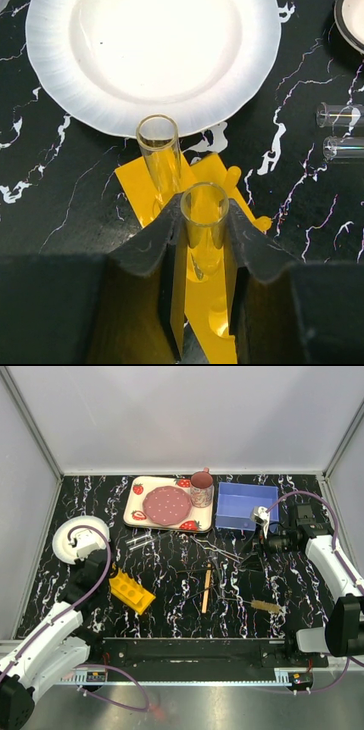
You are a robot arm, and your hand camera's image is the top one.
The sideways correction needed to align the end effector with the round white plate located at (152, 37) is 5.4 cm left.
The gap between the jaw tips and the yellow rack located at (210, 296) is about 5.2 cm.
